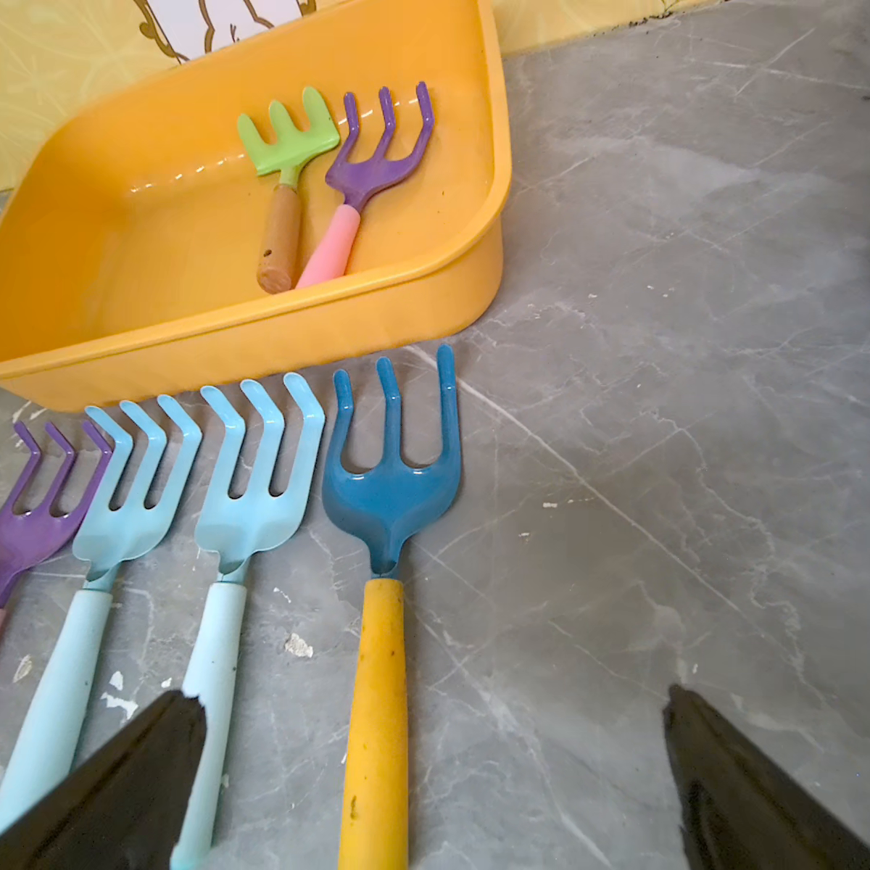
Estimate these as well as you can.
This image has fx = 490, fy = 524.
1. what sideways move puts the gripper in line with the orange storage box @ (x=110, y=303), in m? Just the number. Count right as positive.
-0.242
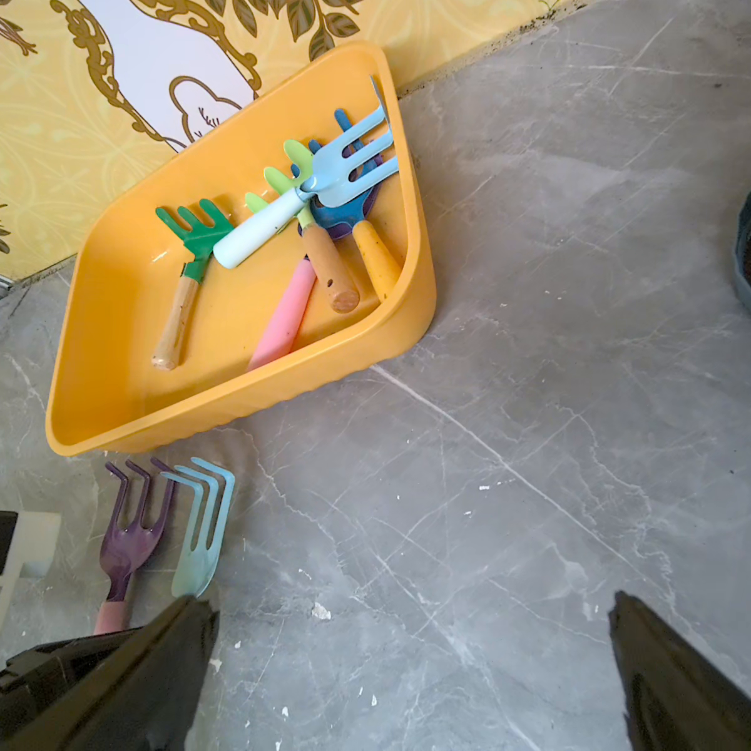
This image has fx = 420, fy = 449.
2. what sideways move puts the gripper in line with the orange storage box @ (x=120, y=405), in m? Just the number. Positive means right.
-0.269
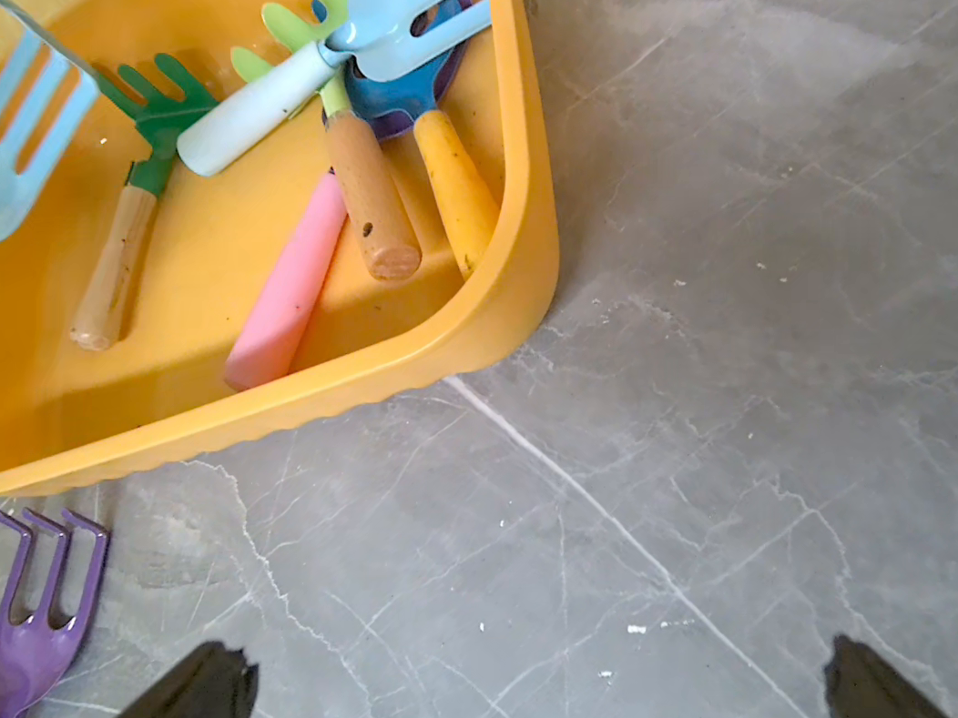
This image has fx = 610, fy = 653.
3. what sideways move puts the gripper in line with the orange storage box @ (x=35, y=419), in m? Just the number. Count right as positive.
-0.277
